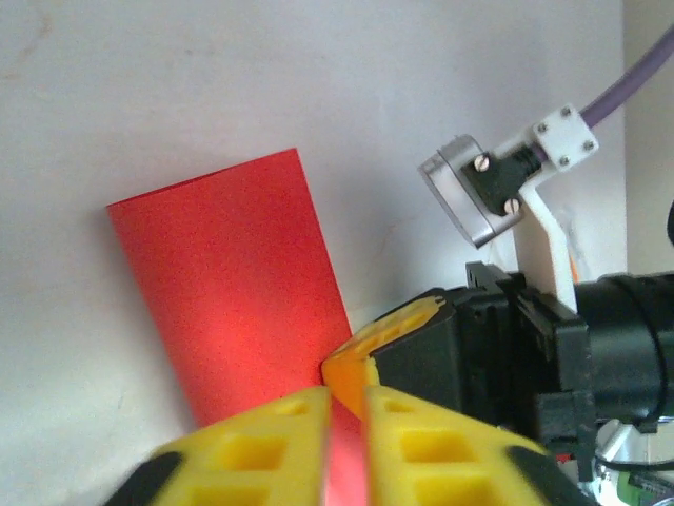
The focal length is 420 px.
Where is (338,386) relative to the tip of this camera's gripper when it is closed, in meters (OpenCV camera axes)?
(-0.001, 0.026, 0.095)

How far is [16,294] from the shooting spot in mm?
124

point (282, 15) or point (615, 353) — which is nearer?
point (615, 353)

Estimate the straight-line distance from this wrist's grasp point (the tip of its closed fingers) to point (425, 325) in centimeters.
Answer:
8.1

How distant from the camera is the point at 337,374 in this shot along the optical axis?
0.612ft

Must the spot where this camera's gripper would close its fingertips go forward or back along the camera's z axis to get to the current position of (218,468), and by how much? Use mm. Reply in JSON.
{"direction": "back", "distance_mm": 32}

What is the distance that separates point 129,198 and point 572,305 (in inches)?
6.50

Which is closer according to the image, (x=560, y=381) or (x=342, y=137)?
(x=560, y=381)

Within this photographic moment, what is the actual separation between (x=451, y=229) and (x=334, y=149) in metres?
0.10

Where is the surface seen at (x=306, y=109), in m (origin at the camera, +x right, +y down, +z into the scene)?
(-0.014, -0.066, 0.190)

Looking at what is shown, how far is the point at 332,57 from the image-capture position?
0.20 m

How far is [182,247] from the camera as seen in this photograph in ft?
0.49

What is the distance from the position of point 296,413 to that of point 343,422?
0.434ft

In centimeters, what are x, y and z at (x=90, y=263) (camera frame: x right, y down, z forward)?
(-8.2, 0.4, 13.6)

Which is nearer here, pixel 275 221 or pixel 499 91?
pixel 275 221

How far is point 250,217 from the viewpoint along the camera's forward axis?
0.17 meters

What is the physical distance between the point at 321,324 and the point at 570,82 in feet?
1.13

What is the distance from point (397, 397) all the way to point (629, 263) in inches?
24.39

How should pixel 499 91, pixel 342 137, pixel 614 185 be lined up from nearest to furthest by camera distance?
1. pixel 342 137
2. pixel 499 91
3. pixel 614 185

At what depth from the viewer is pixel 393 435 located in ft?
0.23

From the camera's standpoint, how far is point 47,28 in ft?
0.41

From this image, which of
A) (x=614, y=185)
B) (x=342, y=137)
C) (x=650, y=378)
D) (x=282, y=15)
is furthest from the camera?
(x=614, y=185)

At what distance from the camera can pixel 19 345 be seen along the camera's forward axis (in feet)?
0.41

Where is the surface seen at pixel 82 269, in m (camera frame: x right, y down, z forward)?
(-0.084, 0.006, 0.135)

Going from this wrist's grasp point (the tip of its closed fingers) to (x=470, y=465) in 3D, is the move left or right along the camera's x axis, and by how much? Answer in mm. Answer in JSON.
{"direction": "right", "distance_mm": 18}

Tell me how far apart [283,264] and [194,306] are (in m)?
0.04

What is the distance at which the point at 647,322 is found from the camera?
155 mm
